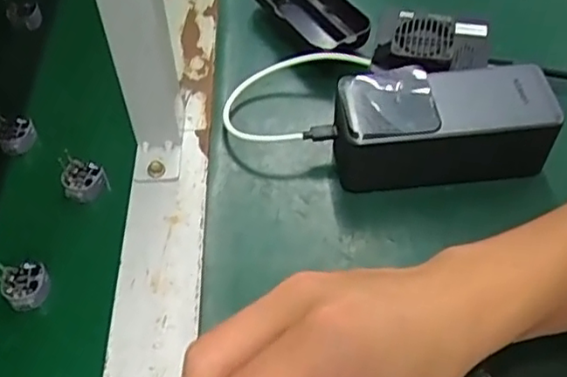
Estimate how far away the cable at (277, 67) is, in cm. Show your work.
Opposite edges: (223, 123), (370, 61)
Real span ≈ 11.2 cm
Span in the image = √((370 − 223)² + (123 − 61)²) = 160 px
Focal length ≈ 630 px
Distance from the camera = focal length × real span / span in the image = 630 × 11.2 / 160 = 44.1 cm
